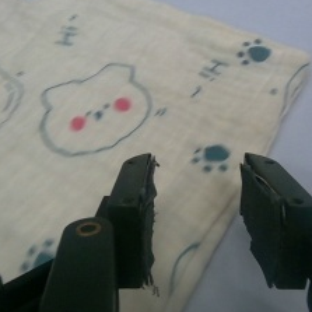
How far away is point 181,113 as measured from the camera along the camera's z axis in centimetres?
14.5

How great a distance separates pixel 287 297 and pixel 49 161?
0.367 feet

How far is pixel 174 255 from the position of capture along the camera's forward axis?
0.114 metres

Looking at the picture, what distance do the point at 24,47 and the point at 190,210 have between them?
0.138m

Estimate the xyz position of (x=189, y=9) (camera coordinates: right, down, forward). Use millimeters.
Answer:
(20, -87, 181)

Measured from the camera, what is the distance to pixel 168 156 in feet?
0.442

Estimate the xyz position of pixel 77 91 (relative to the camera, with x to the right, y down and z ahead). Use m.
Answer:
(-0.040, -0.033, 0.159)

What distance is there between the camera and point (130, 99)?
0.499ft

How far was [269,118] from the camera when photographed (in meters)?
0.138

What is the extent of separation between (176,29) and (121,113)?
64 mm

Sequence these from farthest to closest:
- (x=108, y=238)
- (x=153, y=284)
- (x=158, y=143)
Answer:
(x=158, y=143), (x=153, y=284), (x=108, y=238)

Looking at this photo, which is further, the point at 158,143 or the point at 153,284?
the point at 158,143

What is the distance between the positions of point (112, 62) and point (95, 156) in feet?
0.189

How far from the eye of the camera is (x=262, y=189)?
0.080 m

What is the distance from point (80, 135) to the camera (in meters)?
0.146

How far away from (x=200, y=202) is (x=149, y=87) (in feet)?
0.217

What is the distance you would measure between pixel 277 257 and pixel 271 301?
0.140ft

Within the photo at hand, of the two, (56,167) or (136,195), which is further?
(56,167)

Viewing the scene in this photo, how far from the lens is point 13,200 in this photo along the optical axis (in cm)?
13.4

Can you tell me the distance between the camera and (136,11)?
18.5cm

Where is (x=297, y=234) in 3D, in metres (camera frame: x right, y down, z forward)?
(0.033, 0.018, 0.068)

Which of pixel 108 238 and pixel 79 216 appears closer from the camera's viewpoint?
pixel 108 238

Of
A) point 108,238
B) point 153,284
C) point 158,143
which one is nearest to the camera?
point 108,238
